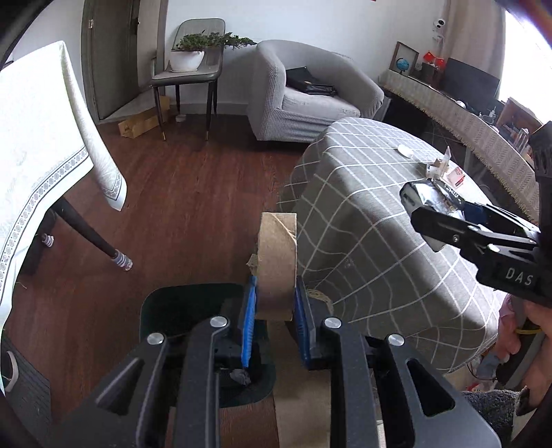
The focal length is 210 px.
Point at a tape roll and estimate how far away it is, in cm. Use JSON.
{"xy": [276, 254], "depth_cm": 11.1}
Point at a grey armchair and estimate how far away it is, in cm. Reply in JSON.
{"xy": [284, 114], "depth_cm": 94.8}
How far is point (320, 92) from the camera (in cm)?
104.6
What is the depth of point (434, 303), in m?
0.140
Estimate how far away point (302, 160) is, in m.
0.372
